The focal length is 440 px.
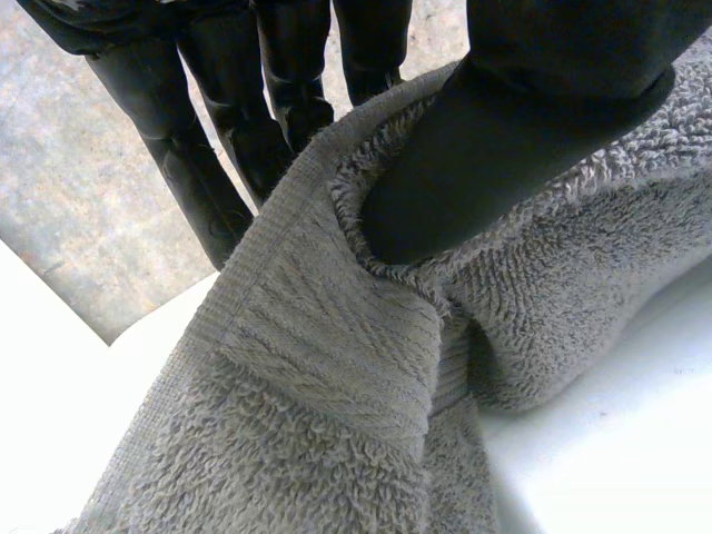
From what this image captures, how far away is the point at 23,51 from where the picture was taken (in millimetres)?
544

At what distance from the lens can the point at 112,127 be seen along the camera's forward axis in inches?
23.65

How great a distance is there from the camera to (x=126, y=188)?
2.073 ft

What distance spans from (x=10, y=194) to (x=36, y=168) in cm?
5.0

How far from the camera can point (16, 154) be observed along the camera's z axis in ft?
1.898

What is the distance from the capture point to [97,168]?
612 mm

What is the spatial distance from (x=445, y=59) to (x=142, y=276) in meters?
0.597

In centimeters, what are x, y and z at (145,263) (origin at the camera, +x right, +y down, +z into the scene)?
(-32.9, -1.2, 67.5)

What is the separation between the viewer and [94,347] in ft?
2.081

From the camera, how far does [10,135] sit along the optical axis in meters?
0.569

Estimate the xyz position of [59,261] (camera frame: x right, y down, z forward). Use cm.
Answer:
(-43.8, -1.3, 63.7)

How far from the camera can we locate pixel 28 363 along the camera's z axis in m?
0.497

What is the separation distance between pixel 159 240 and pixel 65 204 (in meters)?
0.133

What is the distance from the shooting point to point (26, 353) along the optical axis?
50.6cm

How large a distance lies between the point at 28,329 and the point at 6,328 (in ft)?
0.104

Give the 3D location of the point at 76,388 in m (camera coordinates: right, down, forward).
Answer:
(-0.349, 0.147, 0.538)

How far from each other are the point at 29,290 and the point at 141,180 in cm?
21.1

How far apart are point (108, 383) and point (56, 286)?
20.2cm
